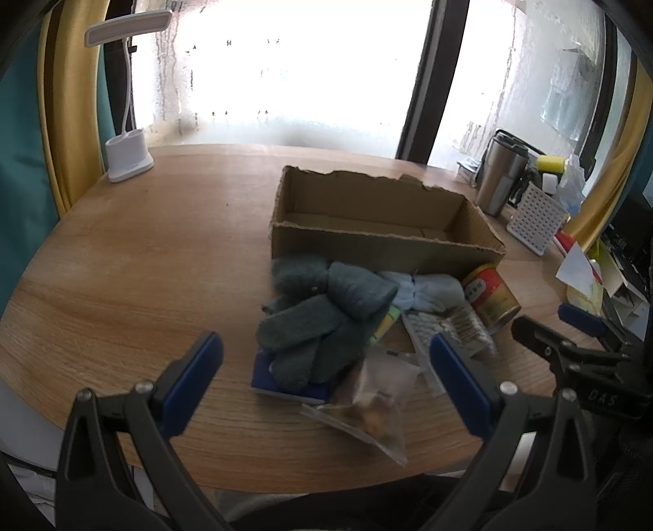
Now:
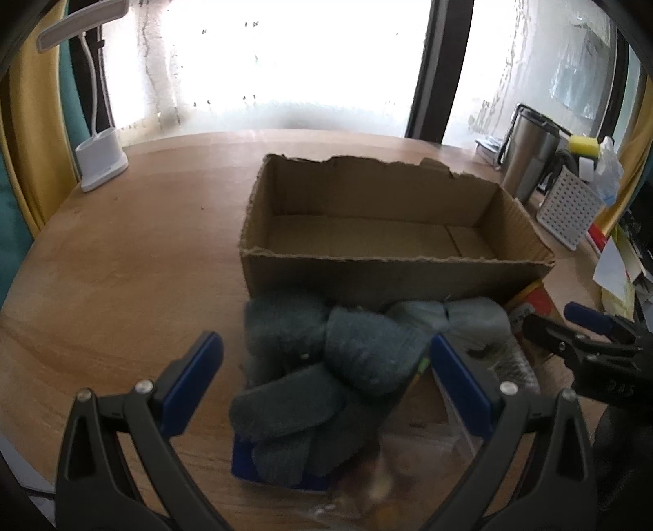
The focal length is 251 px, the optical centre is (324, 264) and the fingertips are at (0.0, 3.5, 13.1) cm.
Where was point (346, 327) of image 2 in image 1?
[342, 271]
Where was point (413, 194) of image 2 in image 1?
[394, 202]
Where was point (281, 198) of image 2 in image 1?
[293, 199]
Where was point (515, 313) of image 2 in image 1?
[470, 286]
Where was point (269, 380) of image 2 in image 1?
[289, 306]
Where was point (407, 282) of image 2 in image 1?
[385, 254]
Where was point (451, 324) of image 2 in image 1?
[416, 287]
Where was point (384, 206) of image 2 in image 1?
[372, 210]
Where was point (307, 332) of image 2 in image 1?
[317, 274]
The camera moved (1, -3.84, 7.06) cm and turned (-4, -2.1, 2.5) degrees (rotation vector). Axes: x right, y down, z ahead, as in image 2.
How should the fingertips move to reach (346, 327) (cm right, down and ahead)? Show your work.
Same point in image 1: (342, 271)
Lens distortion: small
Corrected for the turn = (342, 271) rotated by (4, 2.1, -2.5) degrees = (351, 252)
Parallax in y = 252 - 327 = -75 px
Pixels from centre = 252 - 264 = -12 px
Depth = (focal length * move down - pixels from centre * move ahead) / parallax = (251 * (-3.84) - (-12) * 7.06) / (-75) = (-963.84 - (-84.72)) / (-75) = -879.12 / (-75) = 11.7 cm
Right of the camera = (x - centre x) * depth / focal length = (346 - 324) * 11.7 / 251 = 1.0 cm
Down from the camera = (y - centre y) * depth / focal length = (327 - 264) * 11.7 / 251 = 2.9 cm
Offset = (right, down, depth) - fingertips = (1.0, 2.9, 11.7) - (0.0, 3.5, 13.1) = (1.0, -0.6, -1.4) cm
If I closed now, would that point be between the fingertips? yes
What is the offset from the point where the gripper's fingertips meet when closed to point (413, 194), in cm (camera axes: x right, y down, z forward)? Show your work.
Same point in image 1: (394, 202)
Lens distortion: small
Corrected for the turn = (394, 202) rotated by (4, 2.1, -2.5) degrees = (402, 179)
Parallax in y = 179 - 194 = -15 px
Pixels from centre = 179 - 264 = -85 px
Depth = (focal length * move down - pixels from centre * move ahead) / parallax = (251 * (-3.84) - (-85) * 7.06) / (-15) = (-963.84 - (-600.1)) / (-15) = -363.74 / (-15) = 24.2 cm
Right of the camera: about 9.3 cm
Down from the camera: about -7.3 cm
Offset = (right, down, depth) - fingertips = (9.3, -7.3, 24.2) - (0.0, 3.5, 13.1) = (9.3, -10.8, 11.1) cm
If I closed now, would that point be between the fingertips? no
